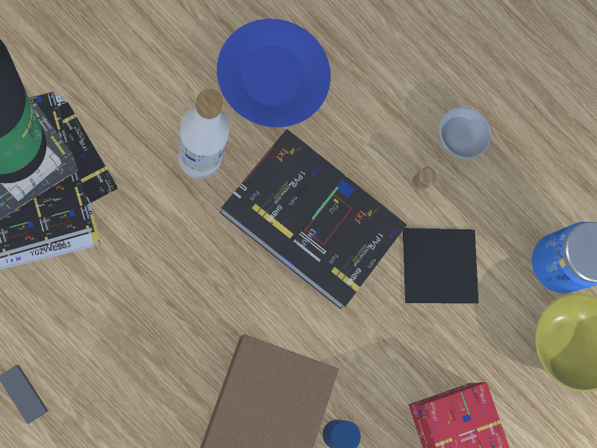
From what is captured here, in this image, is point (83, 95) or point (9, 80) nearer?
point (9, 80)

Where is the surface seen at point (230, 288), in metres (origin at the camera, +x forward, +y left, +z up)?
(1.135, 0.092, -0.087)

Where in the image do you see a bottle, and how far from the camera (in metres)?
(203, 136), 1.000 metres

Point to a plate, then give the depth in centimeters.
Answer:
(273, 72), 120.2 centimeters

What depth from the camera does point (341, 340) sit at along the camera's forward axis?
114.5 centimetres

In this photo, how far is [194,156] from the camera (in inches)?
41.59

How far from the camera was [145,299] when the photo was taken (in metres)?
1.114

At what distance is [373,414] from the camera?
1132 millimetres

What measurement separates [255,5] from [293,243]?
36.0cm

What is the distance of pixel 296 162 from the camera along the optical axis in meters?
1.153

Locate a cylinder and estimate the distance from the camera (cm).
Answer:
(424, 178), 117.4 cm

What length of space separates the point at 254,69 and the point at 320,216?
0.773 ft

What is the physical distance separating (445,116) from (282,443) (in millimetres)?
514

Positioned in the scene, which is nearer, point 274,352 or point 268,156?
point 274,352

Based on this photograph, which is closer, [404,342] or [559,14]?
[404,342]

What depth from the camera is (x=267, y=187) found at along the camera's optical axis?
1139 mm

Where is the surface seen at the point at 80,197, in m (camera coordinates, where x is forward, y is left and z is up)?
(1.061, 0.275, 0.033)

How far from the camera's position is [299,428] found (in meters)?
1.053

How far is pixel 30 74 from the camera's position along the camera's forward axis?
1149mm

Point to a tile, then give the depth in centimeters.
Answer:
(440, 266), 118.6 centimeters

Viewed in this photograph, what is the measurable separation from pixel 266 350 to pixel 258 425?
93mm
